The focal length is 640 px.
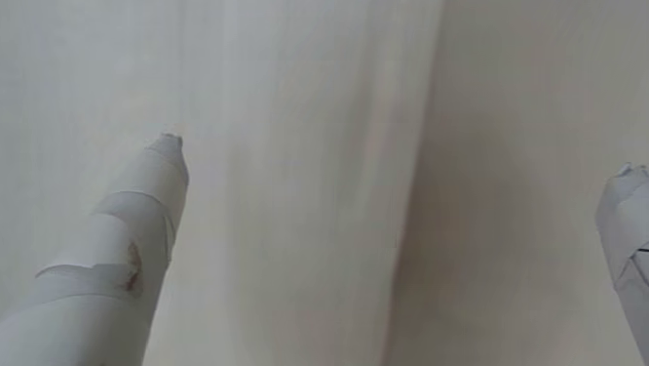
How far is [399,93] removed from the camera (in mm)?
300

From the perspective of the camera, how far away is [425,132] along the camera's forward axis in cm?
30.8

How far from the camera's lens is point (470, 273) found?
0.336 m

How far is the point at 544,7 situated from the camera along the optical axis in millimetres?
283

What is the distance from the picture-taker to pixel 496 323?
0.345 metres

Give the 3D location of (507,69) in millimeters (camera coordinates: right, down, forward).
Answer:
(85, -52, 294)

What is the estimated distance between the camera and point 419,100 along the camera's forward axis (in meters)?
0.302

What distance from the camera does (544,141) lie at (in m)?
0.305

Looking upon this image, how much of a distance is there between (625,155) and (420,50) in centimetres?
11.4

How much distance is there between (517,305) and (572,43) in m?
0.140

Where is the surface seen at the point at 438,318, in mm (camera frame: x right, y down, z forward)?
(64, 77, 347)

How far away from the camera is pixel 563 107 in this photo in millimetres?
298

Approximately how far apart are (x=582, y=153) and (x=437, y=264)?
3.64 inches

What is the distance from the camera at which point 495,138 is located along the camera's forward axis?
307 mm

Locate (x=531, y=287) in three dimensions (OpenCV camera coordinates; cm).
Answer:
(11.2, 5.7, 33.4)
